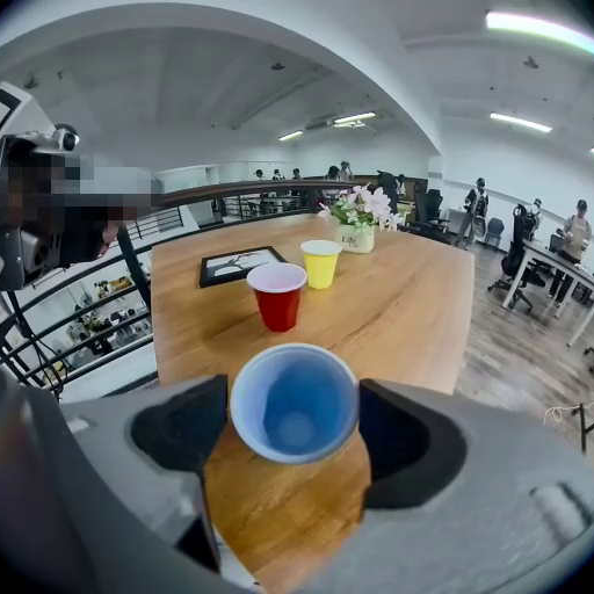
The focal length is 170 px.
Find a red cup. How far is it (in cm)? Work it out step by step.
Position in the image: (277, 295)
Opposite edges: (257, 304), (305, 285)
Size in pixels = √((305 − 257)² + (304 − 285)²) = 52 px
Real size ≈ 6.3 cm
Distance from the camera = focal length × real size ÷ size in pixels = 170 × 6.3 ÷ 52 = 20.6 cm
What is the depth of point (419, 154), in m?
3.411
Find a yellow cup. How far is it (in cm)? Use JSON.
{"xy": [320, 262], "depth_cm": 29.3}
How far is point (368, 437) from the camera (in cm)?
6.6
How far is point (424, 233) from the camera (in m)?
1.799
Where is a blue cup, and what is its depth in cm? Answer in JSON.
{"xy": [295, 404], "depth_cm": 10.5}
